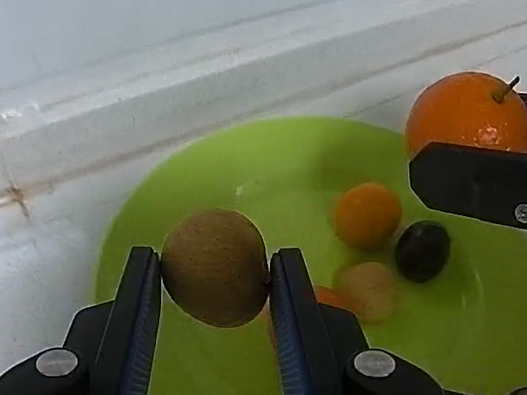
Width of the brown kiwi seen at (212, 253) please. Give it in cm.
Around 2.3 cm, I'd say.
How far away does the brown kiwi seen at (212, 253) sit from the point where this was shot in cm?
Approximately 10.8 cm.
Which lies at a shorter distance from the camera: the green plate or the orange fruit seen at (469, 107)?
The closer one is the orange fruit.
